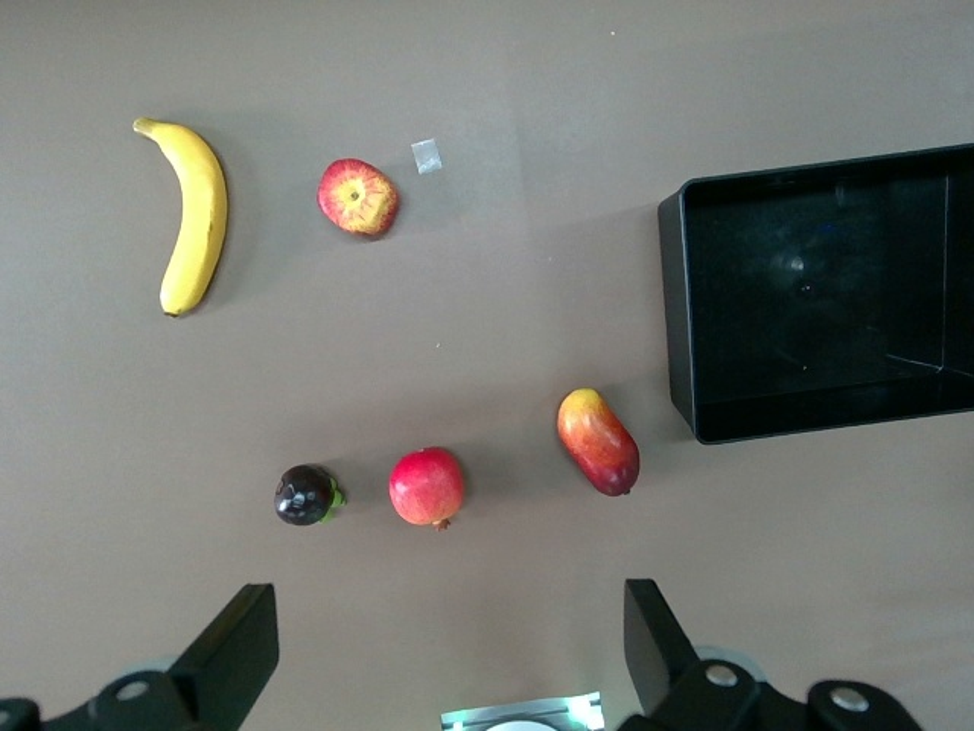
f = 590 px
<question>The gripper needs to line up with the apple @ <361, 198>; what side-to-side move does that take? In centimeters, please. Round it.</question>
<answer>11 left</answer>
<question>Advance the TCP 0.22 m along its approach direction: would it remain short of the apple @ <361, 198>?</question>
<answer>yes</answer>
